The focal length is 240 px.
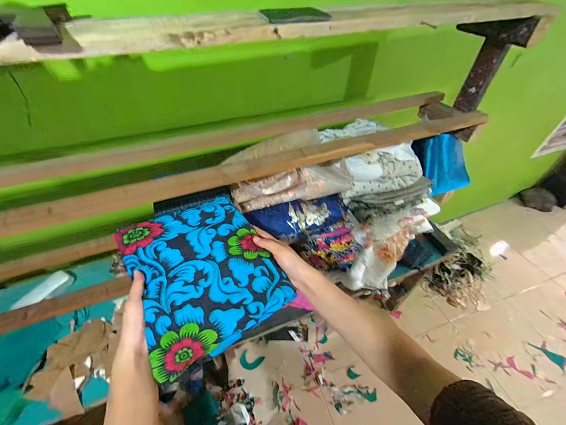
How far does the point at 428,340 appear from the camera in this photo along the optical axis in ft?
4.006

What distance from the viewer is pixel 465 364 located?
3.748ft

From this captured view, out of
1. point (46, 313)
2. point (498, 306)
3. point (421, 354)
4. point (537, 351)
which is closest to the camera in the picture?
point (421, 354)

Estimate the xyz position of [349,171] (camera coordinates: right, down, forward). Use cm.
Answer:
(16.4, -10.0, 60.2)

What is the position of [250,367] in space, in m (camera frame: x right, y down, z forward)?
(-0.154, 0.726, 1.143)

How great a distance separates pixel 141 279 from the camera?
37.1 cm

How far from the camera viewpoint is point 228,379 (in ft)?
3.638

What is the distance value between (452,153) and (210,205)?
2.256 feet

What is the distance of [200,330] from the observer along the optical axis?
331 millimetres

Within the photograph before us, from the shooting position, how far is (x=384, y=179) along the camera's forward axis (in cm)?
60.6

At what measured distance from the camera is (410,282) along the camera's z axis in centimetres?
116.0

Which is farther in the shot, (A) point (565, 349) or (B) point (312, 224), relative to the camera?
(A) point (565, 349)

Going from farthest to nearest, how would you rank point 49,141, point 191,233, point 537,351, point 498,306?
point 498,306 > point 537,351 > point 49,141 > point 191,233

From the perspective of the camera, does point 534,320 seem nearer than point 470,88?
No

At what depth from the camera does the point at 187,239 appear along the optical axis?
415 millimetres

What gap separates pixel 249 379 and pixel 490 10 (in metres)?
1.507

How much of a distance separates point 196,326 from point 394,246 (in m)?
0.530

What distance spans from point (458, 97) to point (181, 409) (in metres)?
1.560

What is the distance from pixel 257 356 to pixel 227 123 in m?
1.061

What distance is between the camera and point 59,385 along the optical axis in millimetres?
590

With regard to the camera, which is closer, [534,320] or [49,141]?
[49,141]

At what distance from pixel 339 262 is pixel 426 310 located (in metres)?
0.844

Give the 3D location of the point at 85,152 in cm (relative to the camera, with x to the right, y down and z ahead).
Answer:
(-58.7, -17.8, 72.6)
